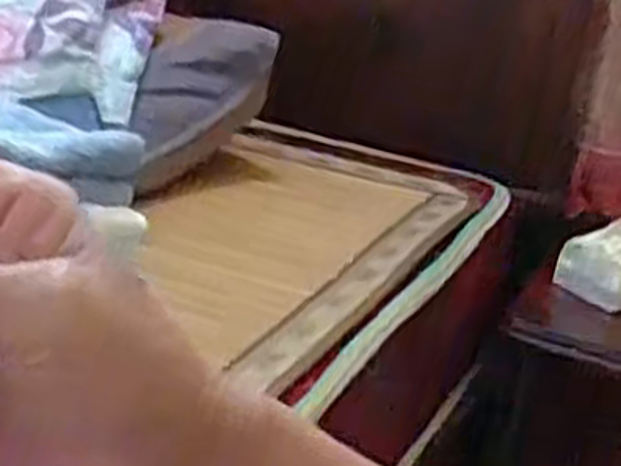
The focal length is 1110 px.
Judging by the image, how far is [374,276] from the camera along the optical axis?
1.033 m

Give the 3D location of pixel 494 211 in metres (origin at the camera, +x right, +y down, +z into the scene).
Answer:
(0.213, -0.025, 1.273)

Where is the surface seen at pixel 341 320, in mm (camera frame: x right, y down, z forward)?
(27, 76, 960)

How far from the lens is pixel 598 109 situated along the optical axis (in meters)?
1.599

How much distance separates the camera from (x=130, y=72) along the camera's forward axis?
3.932 ft

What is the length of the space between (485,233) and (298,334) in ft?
1.293

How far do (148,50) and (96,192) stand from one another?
699mm

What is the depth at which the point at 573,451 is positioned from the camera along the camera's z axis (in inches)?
45.55

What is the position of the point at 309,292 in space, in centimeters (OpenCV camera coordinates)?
(-0.1, 5.4, 100.8)

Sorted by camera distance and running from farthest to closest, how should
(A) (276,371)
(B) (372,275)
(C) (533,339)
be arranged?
(C) (533,339) → (B) (372,275) → (A) (276,371)

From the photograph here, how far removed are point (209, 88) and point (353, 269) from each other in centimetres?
32.4

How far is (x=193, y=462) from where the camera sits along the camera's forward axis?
0.309 metres

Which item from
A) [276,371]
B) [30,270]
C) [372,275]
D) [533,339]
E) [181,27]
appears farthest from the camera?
[181,27]

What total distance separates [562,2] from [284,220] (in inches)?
19.35

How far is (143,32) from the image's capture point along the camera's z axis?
4.184 feet

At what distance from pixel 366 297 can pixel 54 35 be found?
426mm

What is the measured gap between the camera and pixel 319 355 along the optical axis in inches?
35.59

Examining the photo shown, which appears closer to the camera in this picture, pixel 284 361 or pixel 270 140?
pixel 284 361

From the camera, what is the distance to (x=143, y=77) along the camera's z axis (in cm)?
121.4

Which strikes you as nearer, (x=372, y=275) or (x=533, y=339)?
(x=372, y=275)

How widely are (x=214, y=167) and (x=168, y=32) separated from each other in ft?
0.575

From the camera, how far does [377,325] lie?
39.42 inches
